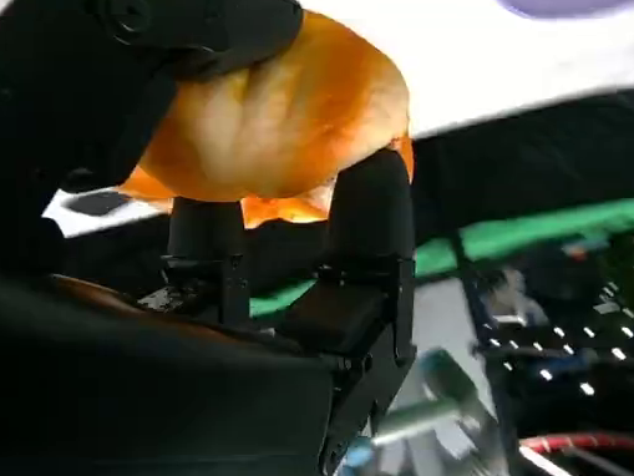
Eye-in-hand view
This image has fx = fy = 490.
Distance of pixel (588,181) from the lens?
80.7 cm.
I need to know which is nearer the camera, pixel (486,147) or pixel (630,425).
Pixel (486,147).
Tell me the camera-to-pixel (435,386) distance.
123.9 cm.
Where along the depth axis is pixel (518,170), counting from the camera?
79.8 cm.
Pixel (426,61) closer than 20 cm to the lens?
No.
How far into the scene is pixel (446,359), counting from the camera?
125.8 cm.
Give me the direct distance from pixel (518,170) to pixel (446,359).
63.1 cm.
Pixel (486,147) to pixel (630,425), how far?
468.5 cm.
